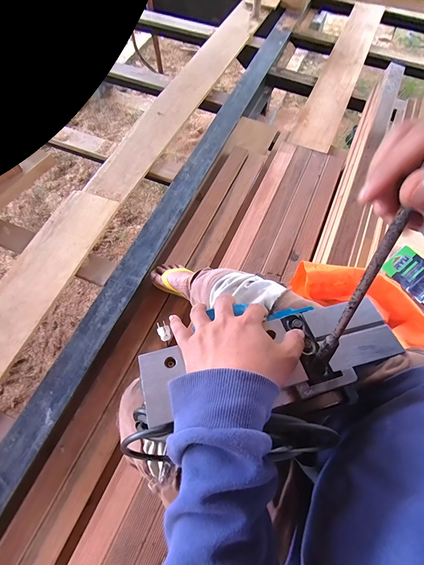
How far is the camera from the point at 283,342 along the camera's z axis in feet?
0.886

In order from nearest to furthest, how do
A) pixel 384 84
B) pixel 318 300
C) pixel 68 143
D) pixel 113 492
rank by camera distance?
pixel 318 300 → pixel 113 492 → pixel 68 143 → pixel 384 84

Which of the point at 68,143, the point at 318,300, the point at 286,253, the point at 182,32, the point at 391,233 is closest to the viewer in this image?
the point at 391,233

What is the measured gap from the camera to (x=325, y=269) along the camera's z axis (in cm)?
56.8

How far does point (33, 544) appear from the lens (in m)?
0.625

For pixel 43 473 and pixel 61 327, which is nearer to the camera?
pixel 43 473

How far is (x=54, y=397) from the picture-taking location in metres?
0.716

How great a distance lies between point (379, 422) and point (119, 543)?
2.282 feet

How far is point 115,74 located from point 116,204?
844 mm

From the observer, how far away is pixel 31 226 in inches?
84.43

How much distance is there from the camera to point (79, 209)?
0.970m

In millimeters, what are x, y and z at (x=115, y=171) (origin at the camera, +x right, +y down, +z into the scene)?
(-364, -417, 1057)

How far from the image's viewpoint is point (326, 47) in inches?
73.06

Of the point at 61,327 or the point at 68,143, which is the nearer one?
the point at 68,143

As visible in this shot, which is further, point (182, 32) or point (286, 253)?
point (182, 32)

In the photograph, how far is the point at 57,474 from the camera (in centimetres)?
68.2

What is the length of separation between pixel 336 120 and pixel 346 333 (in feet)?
4.997

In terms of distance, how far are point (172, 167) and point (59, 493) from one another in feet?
3.582

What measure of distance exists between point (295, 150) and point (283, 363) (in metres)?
1.210

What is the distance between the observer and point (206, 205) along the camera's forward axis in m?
1.120

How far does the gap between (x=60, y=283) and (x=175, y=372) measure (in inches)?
27.58

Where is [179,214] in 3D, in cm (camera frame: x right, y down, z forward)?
(-11.8, -24.5, 100.8)

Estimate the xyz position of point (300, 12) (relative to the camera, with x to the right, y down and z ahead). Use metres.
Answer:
(0.570, -1.738, 1.850)
